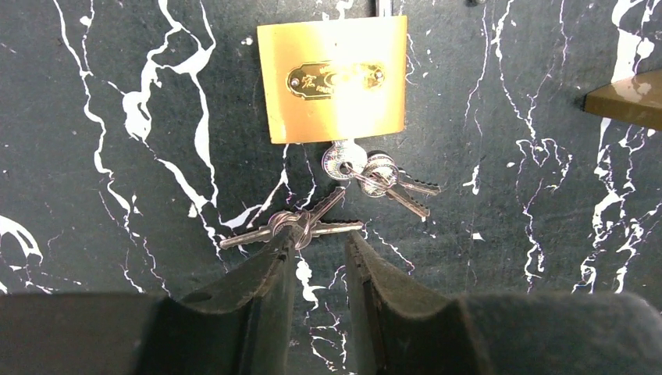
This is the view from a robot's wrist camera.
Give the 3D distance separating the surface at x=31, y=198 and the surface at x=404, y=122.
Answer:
Just about 177 mm.
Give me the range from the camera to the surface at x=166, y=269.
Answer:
177 mm from the camera.
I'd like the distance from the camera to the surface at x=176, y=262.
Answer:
That's 176 mm.
